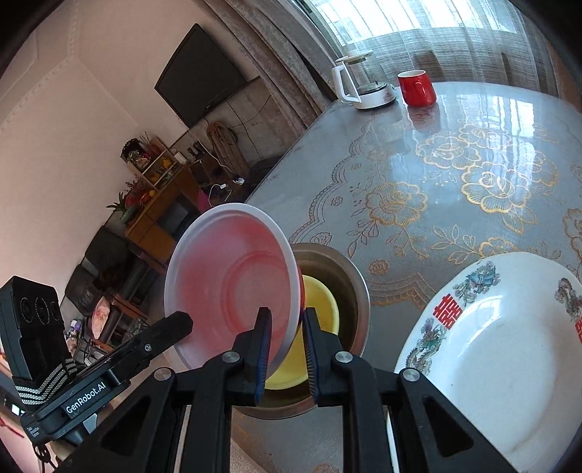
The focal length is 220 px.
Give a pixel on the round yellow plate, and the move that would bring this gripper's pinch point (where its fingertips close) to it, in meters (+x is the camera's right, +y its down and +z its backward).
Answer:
[322,298], offset (0.031, 0.003, -0.062)

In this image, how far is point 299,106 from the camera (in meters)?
1.044

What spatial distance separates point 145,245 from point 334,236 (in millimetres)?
2555

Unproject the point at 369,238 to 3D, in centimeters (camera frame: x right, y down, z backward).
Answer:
(10.2, -1.9, -25.9)

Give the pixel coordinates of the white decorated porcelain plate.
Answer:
[509, 349]

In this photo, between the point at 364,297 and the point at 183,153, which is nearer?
the point at 364,297

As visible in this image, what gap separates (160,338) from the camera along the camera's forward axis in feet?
0.410

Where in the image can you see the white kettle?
(360, 82)

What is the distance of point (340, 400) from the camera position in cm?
6.3

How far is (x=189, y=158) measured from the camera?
2300mm

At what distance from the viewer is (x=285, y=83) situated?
929 mm

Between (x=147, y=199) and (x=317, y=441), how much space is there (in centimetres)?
290.5

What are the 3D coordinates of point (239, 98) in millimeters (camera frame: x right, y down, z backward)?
(-333, -1102, -1279)

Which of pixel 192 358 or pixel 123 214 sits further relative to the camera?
pixel 123 214

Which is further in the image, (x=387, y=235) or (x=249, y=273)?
(x=387, y=235)

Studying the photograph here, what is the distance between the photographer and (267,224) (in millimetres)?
118

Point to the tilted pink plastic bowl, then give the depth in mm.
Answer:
[233,284], 171 mm

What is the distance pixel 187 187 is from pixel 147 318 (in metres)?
1.618

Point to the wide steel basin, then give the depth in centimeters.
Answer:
(358, 287), 17.0 centimeters

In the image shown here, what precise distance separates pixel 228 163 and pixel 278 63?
3.704 ft

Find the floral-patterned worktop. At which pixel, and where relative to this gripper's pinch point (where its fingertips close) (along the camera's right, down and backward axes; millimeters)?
(455, 189), offset (221, -121, -94)

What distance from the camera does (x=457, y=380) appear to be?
10.6 centimetres

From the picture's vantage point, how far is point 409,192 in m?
0.265
